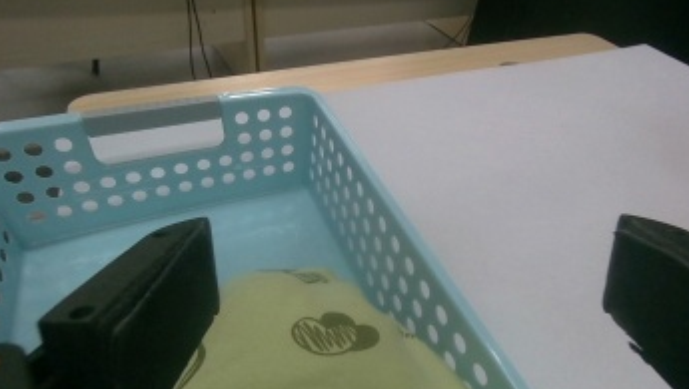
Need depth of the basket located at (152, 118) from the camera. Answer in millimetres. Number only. 278
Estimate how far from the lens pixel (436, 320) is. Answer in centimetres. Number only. 19.7
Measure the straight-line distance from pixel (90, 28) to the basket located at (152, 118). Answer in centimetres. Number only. 121.8
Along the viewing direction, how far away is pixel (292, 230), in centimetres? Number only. 31.6
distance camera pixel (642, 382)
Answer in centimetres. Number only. 24.5
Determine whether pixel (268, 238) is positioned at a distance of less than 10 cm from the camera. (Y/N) N
